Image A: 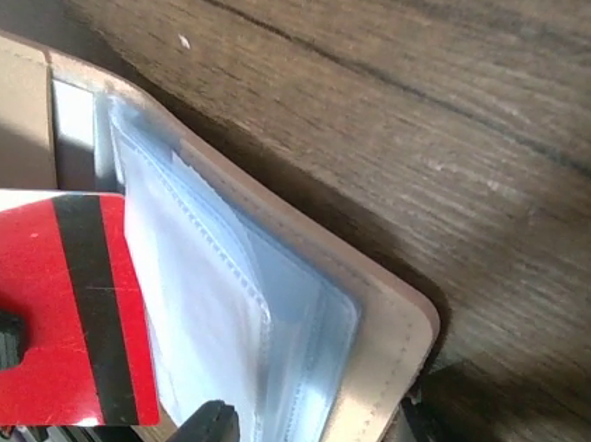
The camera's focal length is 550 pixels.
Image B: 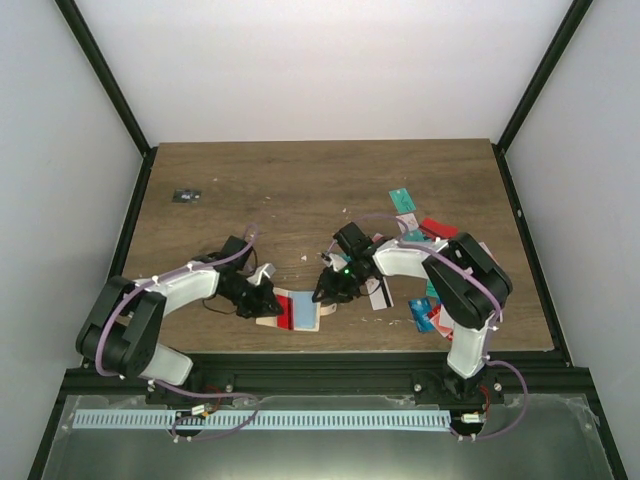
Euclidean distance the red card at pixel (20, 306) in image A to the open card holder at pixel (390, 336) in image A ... 0.105 m.
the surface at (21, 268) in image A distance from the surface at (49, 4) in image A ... 0.065 m.
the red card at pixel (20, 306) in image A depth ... 0.145 m.
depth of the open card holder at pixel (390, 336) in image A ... 0.087 m.
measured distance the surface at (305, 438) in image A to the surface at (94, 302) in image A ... 0.069 m.
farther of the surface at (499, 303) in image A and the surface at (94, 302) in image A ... The surface at (94, 302) in image A.
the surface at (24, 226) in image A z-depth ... 0.131 m.
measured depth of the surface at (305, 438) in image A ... 0.109 m.
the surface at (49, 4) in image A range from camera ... 0.133 m.
